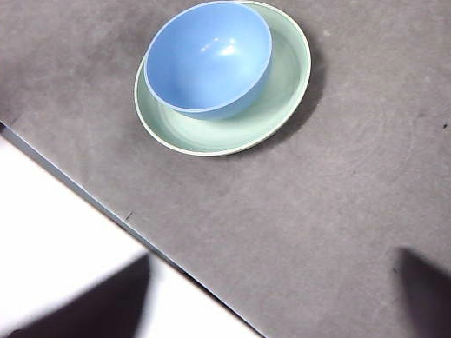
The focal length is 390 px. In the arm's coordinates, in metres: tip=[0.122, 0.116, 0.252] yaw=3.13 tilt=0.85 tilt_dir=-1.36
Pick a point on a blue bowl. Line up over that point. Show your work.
Blue bowl: pixel (208, 59)
Spot straight below the gripper: (343, 322)
Error right in the picture ≈ -0.132 m
Error up in the picture ≈ 0.279 m
Picture right, in the arm's axes = (cos(yaw), sin(yaw)) = (cos(3.13), sin(3.13)) = (-1.000, 0.012)
Picture up, in the arm's axes = (-sin(yaw), cos(yaw)) = (-0.012, -1.000)
Move = error right · picture right + error up · picture up = -0.132 · (-1.000, 0.012) + 0.279 · (-0.012, -1.000) = (0.129, -0.281) m
New position = tip + move = (0.122, 0.116) + (0.129, -0.281) = (0.251, -0.165) m
Distance to move = √(0.129² + (-0.281)²) = 0.309 m
Lined up already (within 0.02 m)? 0.309 ≥ 0.02, so no
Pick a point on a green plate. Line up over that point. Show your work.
Green plate: pixel (202, 137)
Spot straight below the gripper: (343, 322)
Error right in the picture ≈ -0.138 m
Error up in the picture ≈ 0.186 m
Picture right, in the arm's axes = (cos(yaw), sin(yaw)) = (cos(3.13), sin(3.13)) = (-1.000, 0.012)
Picture up, in the arm's axes = (-sin(yaw), cos(yaw)) = (-0.012, -1.000)
Move = error right · picture right + error up · picture up = -0.138 · (-1.000, 0.012) + 0.186 · (-0.012, -1.000) = (0.136, -0.188) m
New position = tip + move = (0.122, 0.116) + (0.136, -0.188) = (0.258, -0.072) m
Distance to move = √(0.136² + (-0.188)²) = 0.232 m
Lined up already (within 0.02 m)? 0.232 ≥ 0.02, so no
